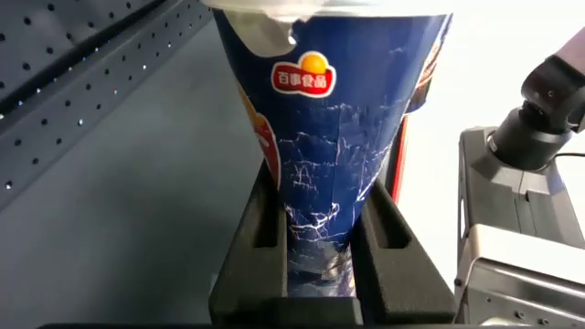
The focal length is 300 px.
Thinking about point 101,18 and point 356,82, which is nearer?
point 356,82

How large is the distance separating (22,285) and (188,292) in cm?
12.1

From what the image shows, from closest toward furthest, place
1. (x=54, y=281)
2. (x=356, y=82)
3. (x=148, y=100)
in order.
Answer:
1. (x=356, y=82)
2. (x=54, y=281)
3. (x=148, y=100)

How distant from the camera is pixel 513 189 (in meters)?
0.420

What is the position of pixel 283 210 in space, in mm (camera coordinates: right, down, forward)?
(-2, 12, 84)

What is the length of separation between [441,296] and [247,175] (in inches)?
9.63

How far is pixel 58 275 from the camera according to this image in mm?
226

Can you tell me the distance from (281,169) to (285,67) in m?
0.026

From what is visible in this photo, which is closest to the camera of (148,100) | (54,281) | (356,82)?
(356,82)

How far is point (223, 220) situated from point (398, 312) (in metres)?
0.218

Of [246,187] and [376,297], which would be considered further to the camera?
[246,187]

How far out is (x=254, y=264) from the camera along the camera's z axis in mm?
71

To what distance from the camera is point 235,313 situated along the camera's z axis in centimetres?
6.3

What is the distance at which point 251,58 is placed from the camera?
5.8cm

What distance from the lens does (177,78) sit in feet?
1.217

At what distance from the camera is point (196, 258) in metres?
0.243

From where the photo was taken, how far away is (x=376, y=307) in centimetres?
6.7

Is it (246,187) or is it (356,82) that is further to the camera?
(246,187)

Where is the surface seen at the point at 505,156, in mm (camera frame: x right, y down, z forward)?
(315, -17, 438)

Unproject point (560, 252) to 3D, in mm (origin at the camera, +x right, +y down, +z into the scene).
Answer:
(327, 102, 360)

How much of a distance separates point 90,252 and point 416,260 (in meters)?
0.257

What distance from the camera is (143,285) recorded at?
0.227m
